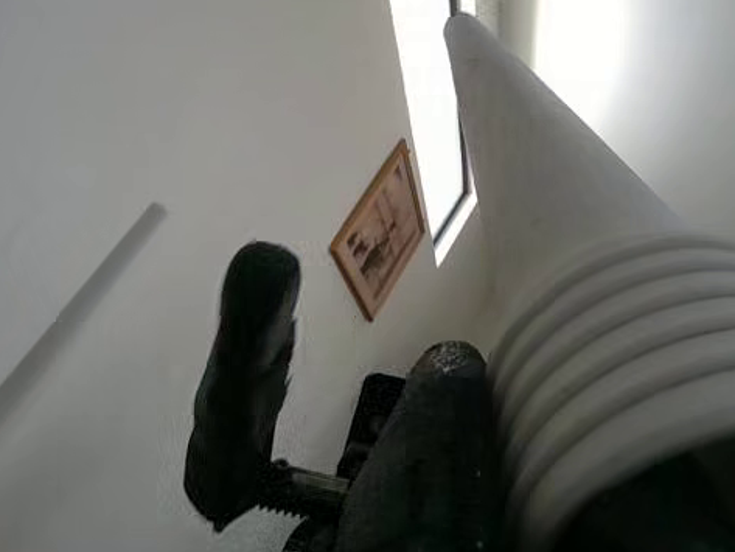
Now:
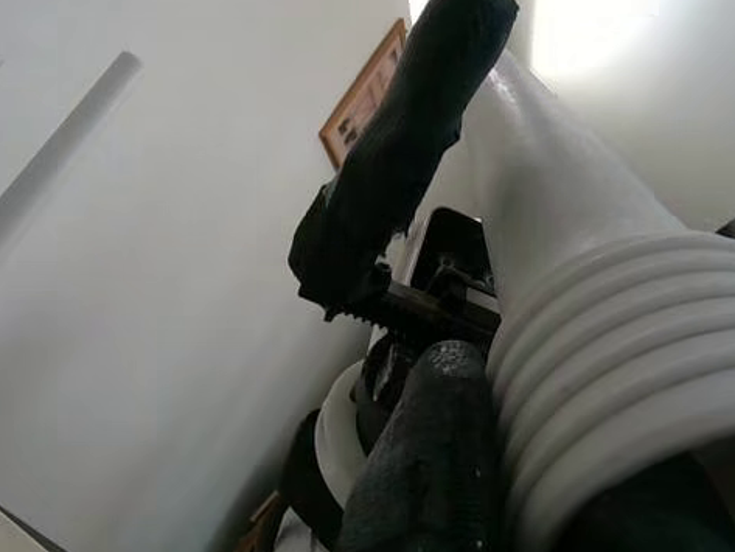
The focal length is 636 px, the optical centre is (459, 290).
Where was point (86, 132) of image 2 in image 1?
[111, 271]
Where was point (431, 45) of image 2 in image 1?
moved
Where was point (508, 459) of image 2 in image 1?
on the gripper
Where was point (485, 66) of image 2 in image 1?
moved
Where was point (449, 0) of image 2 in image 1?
moved
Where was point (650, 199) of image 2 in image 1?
on the gripper
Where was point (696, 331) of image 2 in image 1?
on the gripper
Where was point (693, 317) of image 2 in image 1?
on the gripper
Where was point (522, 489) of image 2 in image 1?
on the gripper
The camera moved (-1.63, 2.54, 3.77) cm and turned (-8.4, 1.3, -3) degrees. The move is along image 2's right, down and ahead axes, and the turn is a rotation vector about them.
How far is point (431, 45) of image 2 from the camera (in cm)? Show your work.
Match in image 1: it moved, so can't triangulate
Depth ≈ 10.4 cm
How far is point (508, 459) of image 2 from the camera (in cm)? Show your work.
Match in image 1: it moves with the camera, so can't triangulate
Depth ≈ 6.7 cm
